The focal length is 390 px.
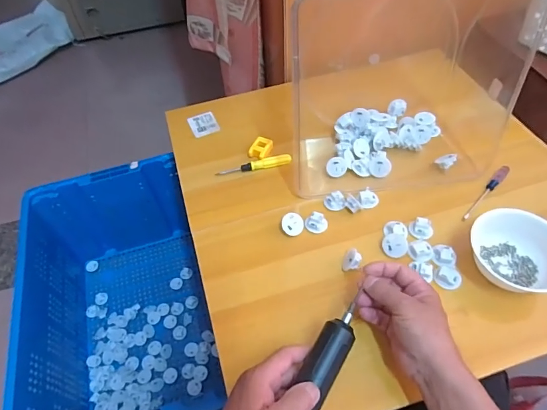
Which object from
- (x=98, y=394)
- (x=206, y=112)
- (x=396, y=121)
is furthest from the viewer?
(x=98, y=394)

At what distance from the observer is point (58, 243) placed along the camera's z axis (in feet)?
3.15

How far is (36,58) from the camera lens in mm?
1713

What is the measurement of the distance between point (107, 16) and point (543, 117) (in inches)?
68.88

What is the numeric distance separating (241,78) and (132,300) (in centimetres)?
64.6

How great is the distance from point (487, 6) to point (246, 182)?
60.9 cm

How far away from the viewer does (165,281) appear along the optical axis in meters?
1.07

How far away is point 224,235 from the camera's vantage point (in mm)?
556

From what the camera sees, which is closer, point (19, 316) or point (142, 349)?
point (19, 316)

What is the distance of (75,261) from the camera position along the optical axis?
105.3 centimetres

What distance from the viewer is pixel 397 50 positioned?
0.61 meters

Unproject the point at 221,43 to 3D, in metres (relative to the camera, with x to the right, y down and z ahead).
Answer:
(-0.119, -0.370, 0.876)

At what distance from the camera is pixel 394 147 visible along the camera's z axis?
66.0 centimetres

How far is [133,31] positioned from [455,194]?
70.17 inches

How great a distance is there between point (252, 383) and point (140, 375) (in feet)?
2.08

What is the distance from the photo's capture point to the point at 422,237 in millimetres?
554

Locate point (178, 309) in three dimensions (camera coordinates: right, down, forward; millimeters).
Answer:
(-249, 272, 1012)

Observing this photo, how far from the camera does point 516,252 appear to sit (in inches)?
21.18

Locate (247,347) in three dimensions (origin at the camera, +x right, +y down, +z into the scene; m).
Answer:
(-0.031, 0.171, 0.469)

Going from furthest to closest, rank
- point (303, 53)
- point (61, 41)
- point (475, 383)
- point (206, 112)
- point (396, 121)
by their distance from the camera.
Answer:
1. point (61, 41)
2. point (206, 112)
3. point (396, 121)
4. point (303, 53)
5. point (475, 383)

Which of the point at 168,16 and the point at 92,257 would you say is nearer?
the point at 92,257

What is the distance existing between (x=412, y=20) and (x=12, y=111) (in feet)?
6.17
